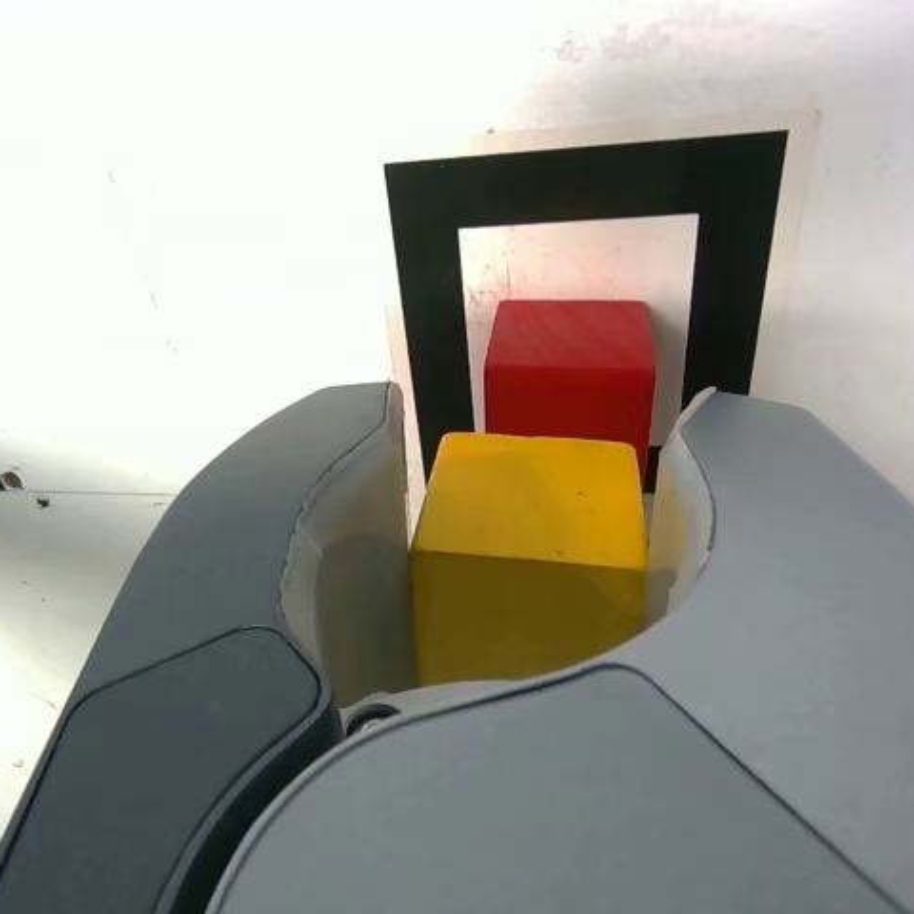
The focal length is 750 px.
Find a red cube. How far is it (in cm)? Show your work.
Location: (570, 370)
Edge pixels: (484, 390), (654, 390)
Size in the image = 654 - 484 = 170 px
Physical size: about 3.9 cm
Distance from the camera = focal length * physical size / size in the image = 750 * 3.9 / 170 = 17.2 cm
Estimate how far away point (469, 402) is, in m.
0.230
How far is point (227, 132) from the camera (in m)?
0.197
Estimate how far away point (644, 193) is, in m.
0.186
